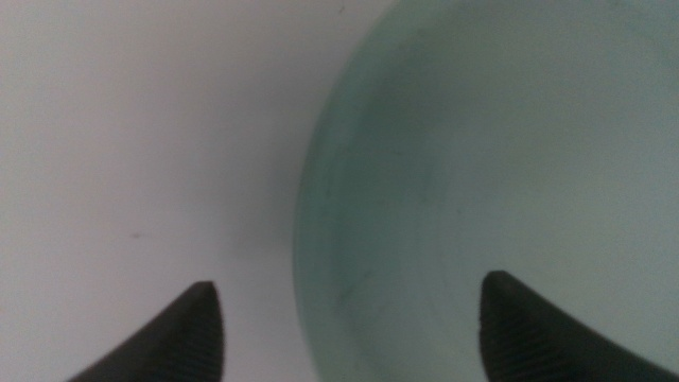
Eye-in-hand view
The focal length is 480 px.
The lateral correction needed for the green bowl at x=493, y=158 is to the right.
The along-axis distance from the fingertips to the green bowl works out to two inches.
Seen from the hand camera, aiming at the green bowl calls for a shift up.
